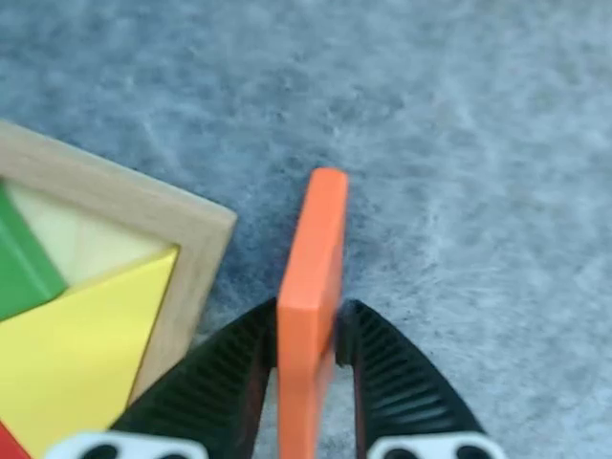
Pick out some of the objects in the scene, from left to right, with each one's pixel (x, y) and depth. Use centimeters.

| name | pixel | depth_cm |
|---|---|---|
| green puzzle piece | [29, 279] | 10.7 |
| yellow puzzle piece | [70, 363] | 11.6 |
| yellow puzzle piece | [83, 245] | 11.2 |
| wooden puzzle tray | [108, 270] | 11.4 |

